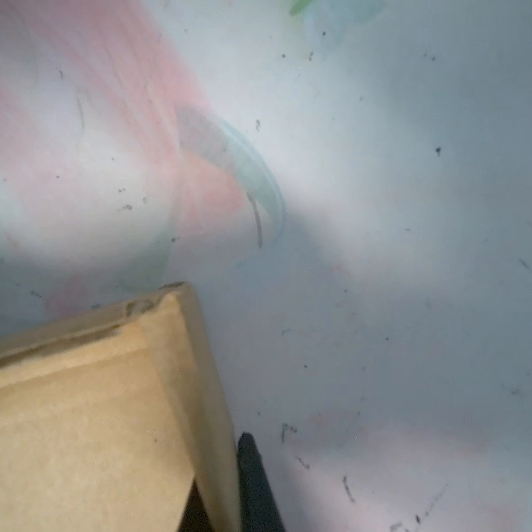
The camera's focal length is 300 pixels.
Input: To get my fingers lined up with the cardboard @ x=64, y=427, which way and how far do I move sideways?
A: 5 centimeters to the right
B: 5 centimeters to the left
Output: B
